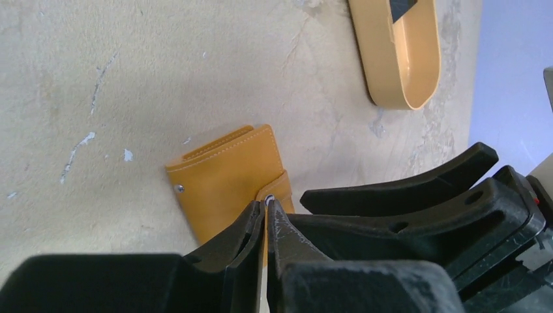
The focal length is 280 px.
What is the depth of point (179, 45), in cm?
17.6
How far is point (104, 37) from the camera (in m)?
0.15
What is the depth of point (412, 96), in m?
0.33
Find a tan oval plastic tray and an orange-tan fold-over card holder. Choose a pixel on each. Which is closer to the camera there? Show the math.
Tan oval plastic tray: pixel (409, 34), depth ≈ 33.5 cm
Orange-tan fold-over card holder: pixel (231, 173), depth ≈ 18.9 cm
Depths: 18.9 < 33.5
Closer to the camera: orange-tan fold-over card holder
